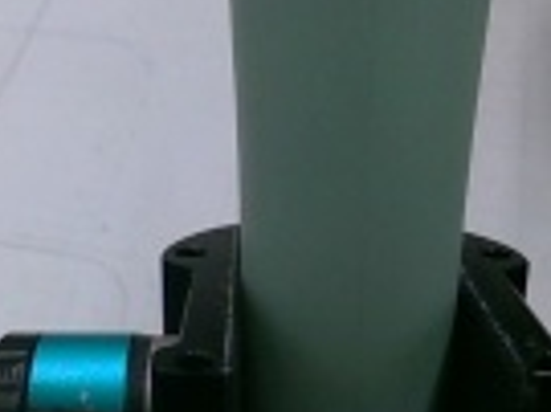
So how far is the point at (532, 75) from the point at (475, 193)? In cm, please. No need to be exact.
Answer: The vector from the point at (532, 75) to the point at (475, 193) has a length of 8 centimeters.
How far from the camera would you say the point at (255, 295) is? In cm, please. No need to be exact.
Answer: The estimated depth of the point at (255, 295) from the camera is 9 centimeters.
Is it more than 3.5 centimeters from the camera to the point at (55, 369)?
Answer: yes
For this image, determine the depth of the point at (512, 2). In cm, please. No need to be exact.
Answer: The point at (512, 2) appears at a camera distance of 47 centimeters.
Tell me the distance from the viewpoint to the point at (475, 193). In cm, please. No need to be exact.
Answer: From the lens, the point at (475, 193) is about 39 centimeters away.
30 centimeters: is the point at (532, 75) farther than that from the camera?
Answer: yes
Is the distance from the camera to the point at (504, 173) greater than the distance to the point at (353, 275)?
Answer: yes
What's the length of the vector from the point at (55, 369) to the point at (512, 2)? In cm, please. No need to be exact.
Answer: The vector from the point at (55, 369) to the point at (512, 2) has a length of 43 centimeters.
